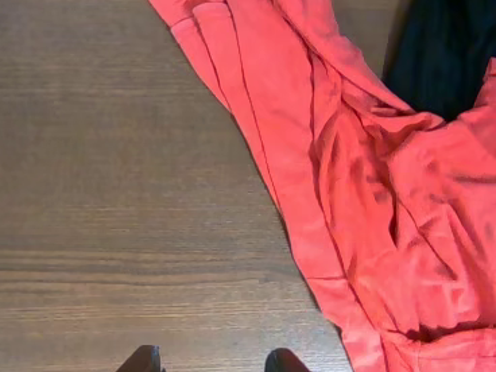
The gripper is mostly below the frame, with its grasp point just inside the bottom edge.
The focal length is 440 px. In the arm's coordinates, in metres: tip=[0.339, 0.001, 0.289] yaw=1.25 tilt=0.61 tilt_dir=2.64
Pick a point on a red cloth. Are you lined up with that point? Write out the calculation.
Red cloth: pixel (438, 210)
Where the gripper would land if lowered vertically: (170, 304)
Error right in the picture ≈ 0.242 m
Error up in the picture ≈ 0.086 m
Picture right, in the arm's axes = (cos(yaw), sin(yaw)) = (cos(1.25), sin(1.25)) = (0.315, 0.949)
Picture up, in the arm's axes = (-sin(yaw), cos(yaw)) = (-0.949, 0.315)
Move = error right · picture right + error up · picture up = 0.242 · (0.315, 0.949) + 0.086 · (-0.949, 0.315) = (-0.005, 0.257) m
Target = tip + move = (0.339, 0.001) + (-0.005, 0.257) = (0.334, 0.258) m
Length of the move = √((-0.005)² + 0.257²) = 0.257 m
Lined up (within 0.02 m)? 0.257 ≥ 0.02, so no
